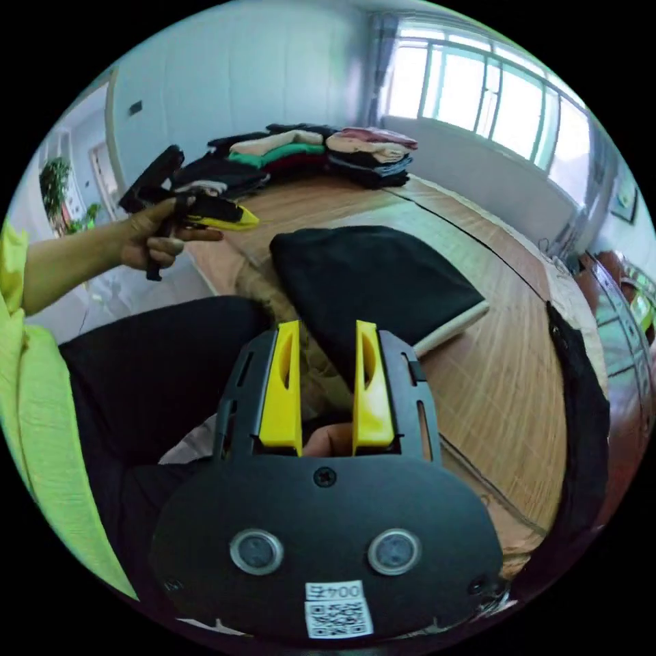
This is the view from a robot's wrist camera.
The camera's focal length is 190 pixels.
Operator: camera to the point at [419, 249] distance pls
Robot: Depth: 33.1 centimeters.
Operator: camera to the point at [499, 335] distance pls
Robot: Depth: 30.4 centimeters.
Operator: camera to the point at [320, 393] distance pls
Robot: Depth: 26.6 centimeters.
Operator: camera to the point at [314, 307] distance pls
Robot: Depth: 26.3 centimeters.
